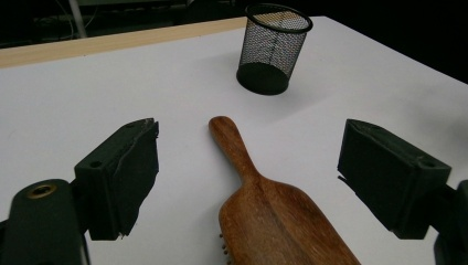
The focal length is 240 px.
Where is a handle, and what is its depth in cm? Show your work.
Pixel: (223, 128)
Edge pixels: (225, 154), (244, 144)
Size in the image = √((244 - 225)² + (154 - 144)²) = 21 px
Physical size ≈ 2.2 cm
Depth = focal length × physical size / size in the image = 240 × 2.2 / 21 = 25.1 cm
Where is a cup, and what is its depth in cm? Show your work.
Pixel: (282, 18)
Edge pixels: (244, 38), (296, 60)
Size in the image = √((296 - 244)² + (60 - 38)²) = 56 px
Physical size ≈ 7.6 cm
Depth = focal length × physical size / size in the image = 240 × 7.6 / 56 = 32.6 cm
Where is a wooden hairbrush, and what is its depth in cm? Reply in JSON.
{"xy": [278, 231], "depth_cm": 16.9}
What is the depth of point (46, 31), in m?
1.56
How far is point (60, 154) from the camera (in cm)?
23.2
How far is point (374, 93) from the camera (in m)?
0.40
